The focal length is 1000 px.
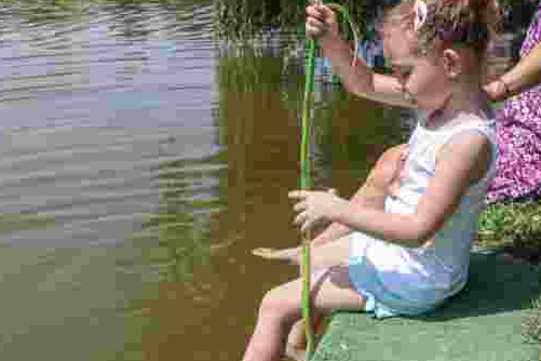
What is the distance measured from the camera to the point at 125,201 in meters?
6.88

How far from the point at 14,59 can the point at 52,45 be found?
1254 millimetres

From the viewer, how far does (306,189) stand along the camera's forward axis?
326 cm

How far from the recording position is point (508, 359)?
300cm

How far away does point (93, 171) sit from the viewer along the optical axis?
7.66 m

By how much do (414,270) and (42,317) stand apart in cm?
245

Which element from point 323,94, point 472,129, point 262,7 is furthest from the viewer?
point 323,94

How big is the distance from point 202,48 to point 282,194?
7348mm

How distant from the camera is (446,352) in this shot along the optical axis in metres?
3.07

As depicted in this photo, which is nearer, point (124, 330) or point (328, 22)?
point (328, 22)

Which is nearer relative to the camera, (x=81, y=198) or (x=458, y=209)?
(x=458, y=209)

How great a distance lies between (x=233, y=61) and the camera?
8963 millimetres

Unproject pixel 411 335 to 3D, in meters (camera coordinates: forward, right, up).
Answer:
(3.19, 0.45, -0.49)

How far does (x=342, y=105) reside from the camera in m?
9.67

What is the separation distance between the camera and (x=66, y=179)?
7.43 meters

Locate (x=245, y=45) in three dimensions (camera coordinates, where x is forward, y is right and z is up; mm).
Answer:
(6996, -173, 938)

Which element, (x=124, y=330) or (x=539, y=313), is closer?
(x=539, y=313)

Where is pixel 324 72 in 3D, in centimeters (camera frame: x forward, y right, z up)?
(982, 53, 105)

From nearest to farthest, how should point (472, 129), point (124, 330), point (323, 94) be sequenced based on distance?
point (472, 129) < point (124, 330) < point (323, 94)

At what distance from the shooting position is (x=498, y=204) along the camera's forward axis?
14.5 feet

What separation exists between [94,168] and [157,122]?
5.47 feet

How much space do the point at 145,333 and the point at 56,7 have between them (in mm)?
17340

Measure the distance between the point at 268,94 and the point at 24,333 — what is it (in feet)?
18.4
